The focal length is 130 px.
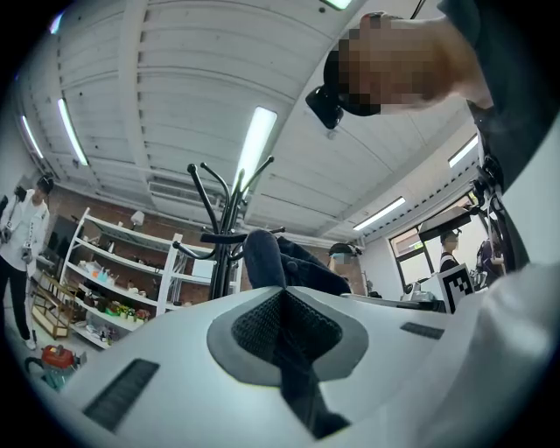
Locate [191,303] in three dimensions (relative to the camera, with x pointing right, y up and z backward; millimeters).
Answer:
(-1498, -1345, -1720)

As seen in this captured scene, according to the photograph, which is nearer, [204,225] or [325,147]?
[325,147]

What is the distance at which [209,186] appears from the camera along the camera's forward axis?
2.01 meters

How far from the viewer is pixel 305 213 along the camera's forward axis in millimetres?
2853

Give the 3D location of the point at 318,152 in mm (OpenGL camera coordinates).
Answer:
(479, 906, -1599)

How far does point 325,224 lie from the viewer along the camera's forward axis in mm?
3221

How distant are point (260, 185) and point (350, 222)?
2524 millimetres

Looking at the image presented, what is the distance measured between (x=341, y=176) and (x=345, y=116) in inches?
36.29

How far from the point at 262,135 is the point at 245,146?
20.2 centimetres

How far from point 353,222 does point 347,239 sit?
1135 millimetres

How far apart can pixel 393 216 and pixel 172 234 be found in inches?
202.39

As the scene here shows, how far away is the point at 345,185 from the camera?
83.18 inches

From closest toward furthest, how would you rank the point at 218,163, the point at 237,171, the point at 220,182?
1. the point at 220,182
2. the point at 237,171
3. the point at 218,163

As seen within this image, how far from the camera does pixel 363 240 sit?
3982 mm

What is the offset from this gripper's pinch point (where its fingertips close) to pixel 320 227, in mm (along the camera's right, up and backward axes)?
(992, -118, -3283)

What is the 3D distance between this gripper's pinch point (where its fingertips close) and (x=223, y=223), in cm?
34.5

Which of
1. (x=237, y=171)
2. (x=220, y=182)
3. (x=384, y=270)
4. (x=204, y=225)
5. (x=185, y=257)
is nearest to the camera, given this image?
(x=220, y=182)

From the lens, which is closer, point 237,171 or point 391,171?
point 237,171

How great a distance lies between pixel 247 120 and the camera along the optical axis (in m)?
1.23

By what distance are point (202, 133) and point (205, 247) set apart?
192.3 centimetres

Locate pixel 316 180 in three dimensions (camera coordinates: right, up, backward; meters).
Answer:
(0.539, 0.651, -2.031)

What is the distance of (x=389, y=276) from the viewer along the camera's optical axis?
307.2 centimetres

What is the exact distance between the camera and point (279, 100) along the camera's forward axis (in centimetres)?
106.2

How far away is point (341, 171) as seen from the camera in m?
1.84

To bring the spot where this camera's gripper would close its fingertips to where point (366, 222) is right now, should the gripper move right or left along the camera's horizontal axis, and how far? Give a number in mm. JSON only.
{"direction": "right", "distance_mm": 1691}

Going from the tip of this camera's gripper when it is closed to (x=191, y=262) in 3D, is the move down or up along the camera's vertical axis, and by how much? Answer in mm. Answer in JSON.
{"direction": "down", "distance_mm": 672}
